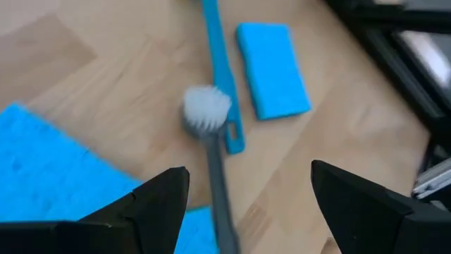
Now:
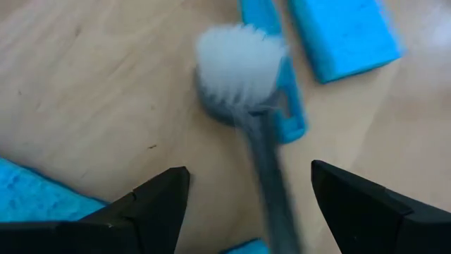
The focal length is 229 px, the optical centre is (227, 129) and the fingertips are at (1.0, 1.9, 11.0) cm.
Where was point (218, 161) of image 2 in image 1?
[188, 159]
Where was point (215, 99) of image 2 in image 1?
[191, 124]
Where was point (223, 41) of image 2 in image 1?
[198, 96]
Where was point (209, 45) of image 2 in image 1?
[190, 98]
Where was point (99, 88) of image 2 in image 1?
[127, 110]
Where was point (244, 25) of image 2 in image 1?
[212, 86]
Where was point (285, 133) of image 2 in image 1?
[231, 148]
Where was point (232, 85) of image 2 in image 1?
[200, 118]
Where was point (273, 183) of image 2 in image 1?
[218, 180]
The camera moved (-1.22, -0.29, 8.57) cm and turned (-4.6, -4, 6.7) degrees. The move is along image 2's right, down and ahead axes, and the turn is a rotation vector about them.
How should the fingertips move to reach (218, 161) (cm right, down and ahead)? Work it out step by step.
Same point in image 1: (188, 159)
Lens distortion: small
With the camera's turn undone = (188, 159) rotated by (4.6, 4, -6.7) degrees = (207, 144)
Disparity in y = 144 − 161 = -17 px
Pixels from centre = 144 − 129 = 15 px
Depth = (focal length × move down − pixels from centre × move ahead) / disparity = (229 × (-0.29) − 15 × 8.57) / (-17) = (-66.41 − 128.55) / (-17) = -194.96 / (-17) = 11.5 cm
Right of the camera = (x − centre x) × depth / focal length = (218 − 227) × 11.5 / 229 = -0.5 cm
Down from the camera = (y − centre y) × depth / focal length = (161 − 129) × 11.5 / 229 = 1.6 cm
From the fingertips = (right, down, depth) − fingertips = (-0.5, 1.6, 11.5) − (1.0, 1.9, 11.0) = (-1.5, -0.3, 0.5) cm
If I closed now, would that point be between the fingertips? maybe
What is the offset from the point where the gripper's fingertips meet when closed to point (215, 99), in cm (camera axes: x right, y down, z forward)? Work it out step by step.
Same point in image 1: (191, 124)
Lens distortion: small, but the parallax is too slight for a reliable depth
Estimated depth ≈ 9.7 cm
Right of the camera = (x − centre x) × depth / focal length = (215 − 227) × 9.7 / 229 = -0.5 cm
Down from the camera = (y − centre y) × depth / focal length = (99 − 129) × 9.7 / 229 = -1.3 cm
From the fingertips = (right, down, depth) − fingertips = (-0.5, -1.3, 9.7) − (1.0, 1.9, 11.0) = (-1.5, -3.2, -1.3) cm
If I closed now, would that point be between the fingertips? no
